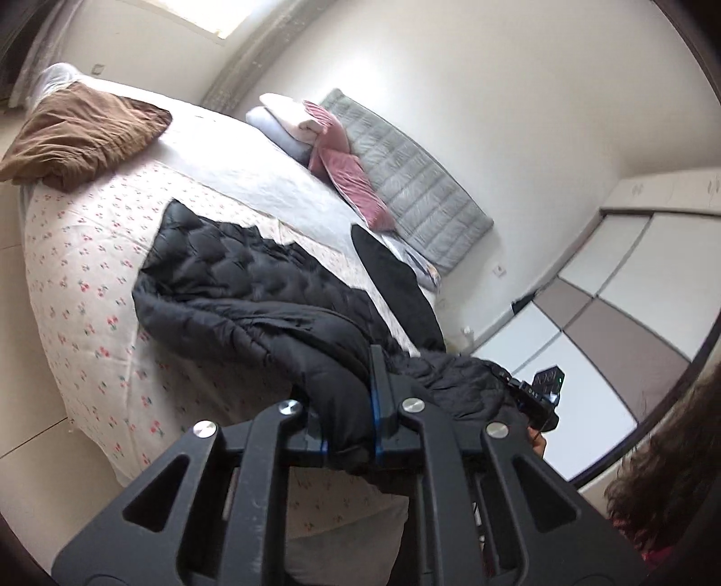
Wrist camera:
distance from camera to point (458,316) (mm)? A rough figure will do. 1972
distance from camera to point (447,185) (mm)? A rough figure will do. 1665
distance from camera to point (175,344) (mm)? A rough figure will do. 142
